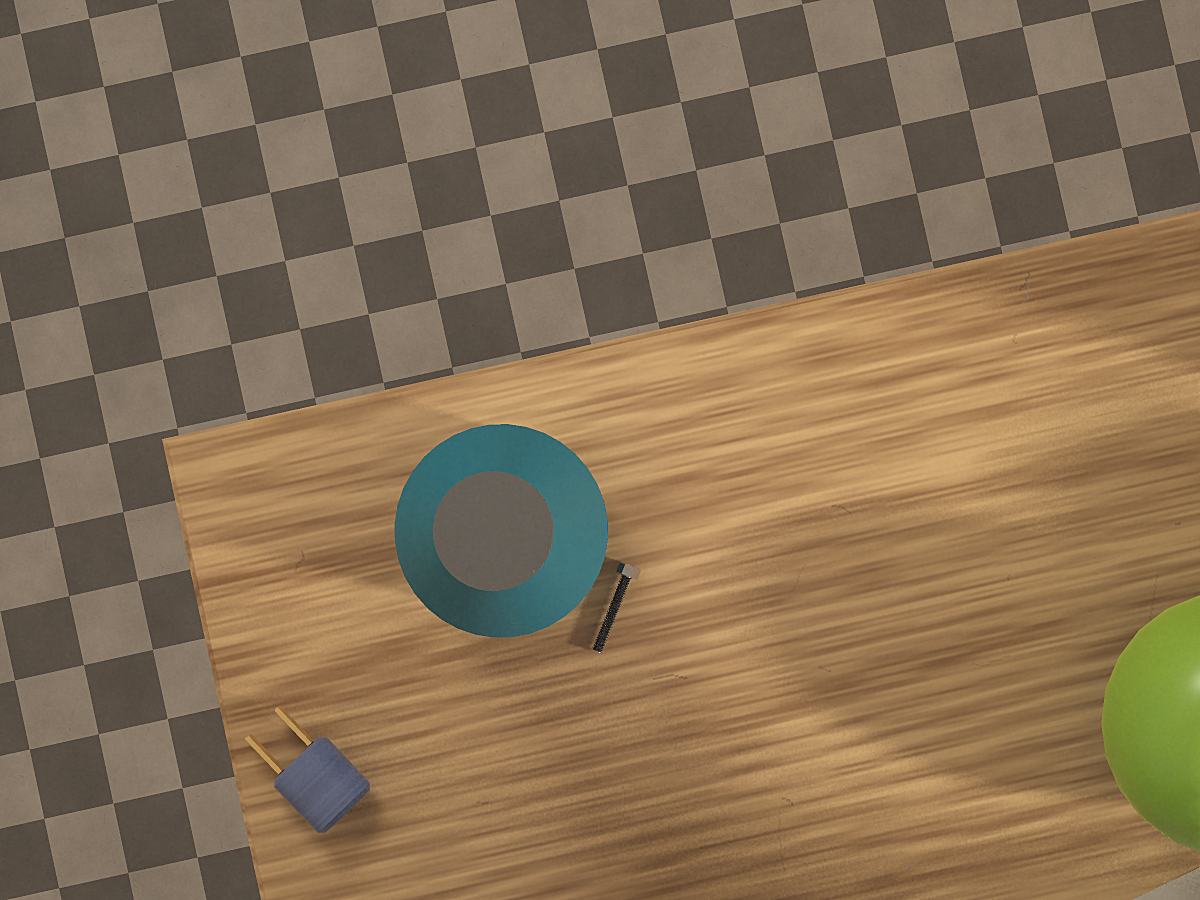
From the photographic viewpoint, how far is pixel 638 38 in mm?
1631

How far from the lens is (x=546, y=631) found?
2.432 feet

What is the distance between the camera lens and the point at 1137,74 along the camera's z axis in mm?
1630

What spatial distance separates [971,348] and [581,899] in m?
0.214

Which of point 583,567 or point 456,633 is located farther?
point 456,633

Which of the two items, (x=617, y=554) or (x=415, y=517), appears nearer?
(x=415, y=517)

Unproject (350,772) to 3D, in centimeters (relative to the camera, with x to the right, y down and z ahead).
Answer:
(-7.8, 10.0, 72.6)

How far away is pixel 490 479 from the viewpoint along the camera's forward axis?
585 mm

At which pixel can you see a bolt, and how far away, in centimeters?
(617, 600), 73.7 centimeters

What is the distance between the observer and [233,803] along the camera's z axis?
5.297ft

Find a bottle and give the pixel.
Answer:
[501, 530]

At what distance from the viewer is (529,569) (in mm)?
584

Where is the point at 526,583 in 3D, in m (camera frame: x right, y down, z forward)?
(-0.019, 0.035, 0.606)

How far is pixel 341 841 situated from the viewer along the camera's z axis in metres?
0.739

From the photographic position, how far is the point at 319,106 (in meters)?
1.630

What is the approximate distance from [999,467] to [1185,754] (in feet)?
0.380

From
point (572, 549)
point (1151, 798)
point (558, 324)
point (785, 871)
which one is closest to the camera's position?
point (572, 549)

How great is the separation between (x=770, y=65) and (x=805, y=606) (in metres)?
0.946

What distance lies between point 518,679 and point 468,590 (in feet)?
0.449
